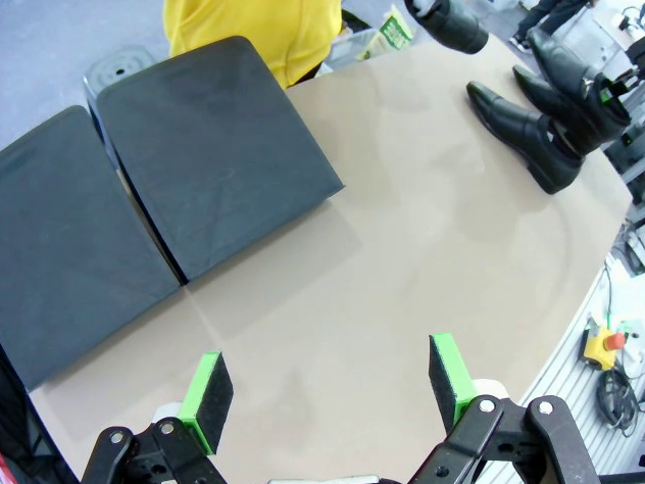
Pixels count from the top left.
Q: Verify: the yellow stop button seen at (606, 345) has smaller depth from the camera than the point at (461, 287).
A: No.
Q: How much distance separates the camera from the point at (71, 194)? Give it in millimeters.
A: 328 mm.
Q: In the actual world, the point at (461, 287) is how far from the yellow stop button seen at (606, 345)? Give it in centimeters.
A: 44.9 cm.
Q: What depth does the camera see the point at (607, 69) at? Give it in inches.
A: 103.9 in.
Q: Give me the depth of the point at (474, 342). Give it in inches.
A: 18.5 in.
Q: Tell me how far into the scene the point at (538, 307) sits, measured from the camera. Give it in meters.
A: 0.515 m.
